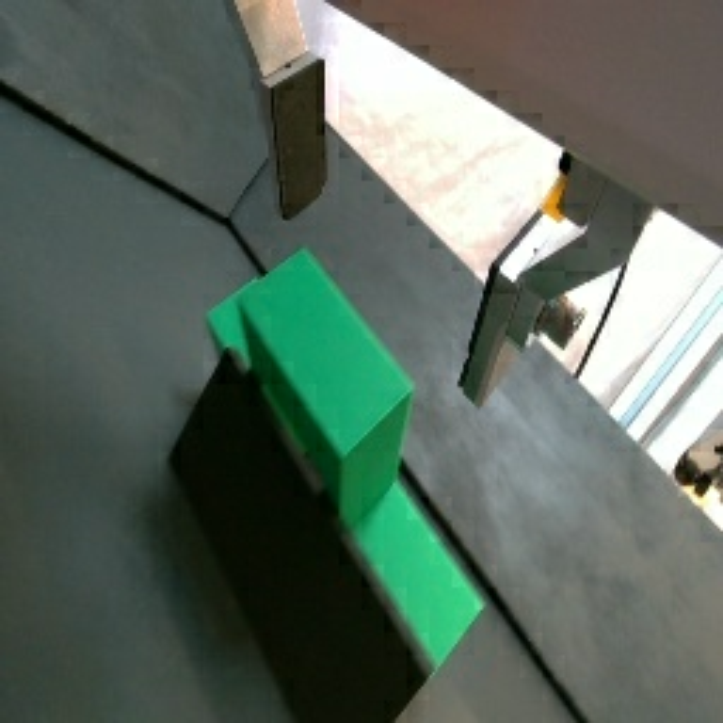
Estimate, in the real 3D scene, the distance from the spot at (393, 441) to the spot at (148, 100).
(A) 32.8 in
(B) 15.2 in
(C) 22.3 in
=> B
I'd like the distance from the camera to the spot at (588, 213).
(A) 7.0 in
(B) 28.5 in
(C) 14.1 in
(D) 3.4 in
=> D
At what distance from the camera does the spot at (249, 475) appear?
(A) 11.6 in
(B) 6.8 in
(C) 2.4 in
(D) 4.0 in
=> B
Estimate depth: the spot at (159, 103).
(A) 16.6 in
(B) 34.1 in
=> A
